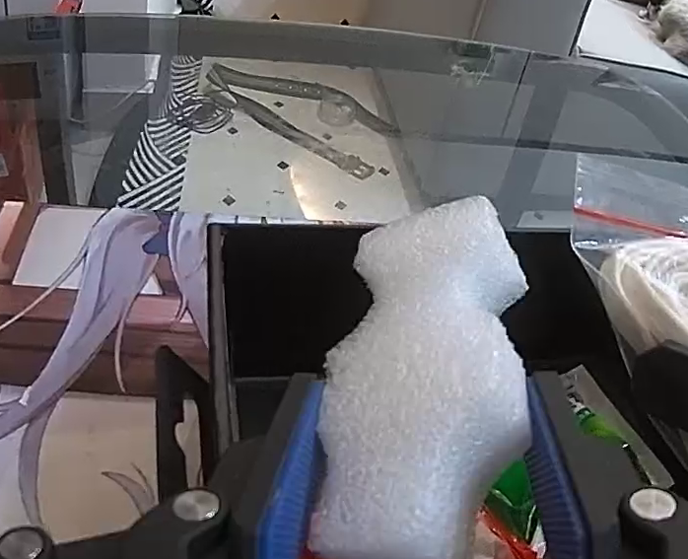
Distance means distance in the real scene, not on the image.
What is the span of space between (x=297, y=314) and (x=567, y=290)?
3.90 inches

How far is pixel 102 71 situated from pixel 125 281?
221 mm

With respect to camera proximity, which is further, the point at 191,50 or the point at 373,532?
the point at 191,50

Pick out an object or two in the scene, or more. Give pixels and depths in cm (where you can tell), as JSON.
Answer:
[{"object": "open black box", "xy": [235, 289]}, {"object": "printed mat", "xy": [37, 358], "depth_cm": 21.3}, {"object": "round glass table", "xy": [333, 72]}]

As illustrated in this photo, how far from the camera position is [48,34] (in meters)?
0.426

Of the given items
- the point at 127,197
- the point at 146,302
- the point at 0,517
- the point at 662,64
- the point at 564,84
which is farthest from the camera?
the point at 662,64

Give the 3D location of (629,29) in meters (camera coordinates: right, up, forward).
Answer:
(0.568, 0.505, 1.048)

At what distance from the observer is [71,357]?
0.216 metres

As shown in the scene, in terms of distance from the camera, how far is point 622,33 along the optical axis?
1.002 m

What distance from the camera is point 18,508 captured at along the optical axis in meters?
0.169

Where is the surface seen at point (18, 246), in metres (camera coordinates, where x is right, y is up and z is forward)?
(-0.151, 0.012, 0.251)

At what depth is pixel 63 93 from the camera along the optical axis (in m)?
0.360

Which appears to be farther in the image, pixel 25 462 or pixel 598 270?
pixel 25 462

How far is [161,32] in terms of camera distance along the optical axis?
0.451m

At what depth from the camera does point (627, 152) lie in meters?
0.446

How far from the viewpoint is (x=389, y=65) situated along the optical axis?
1.636 feet

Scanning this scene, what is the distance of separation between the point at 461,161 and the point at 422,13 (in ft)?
2.611

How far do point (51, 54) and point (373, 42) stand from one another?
269 millimetres
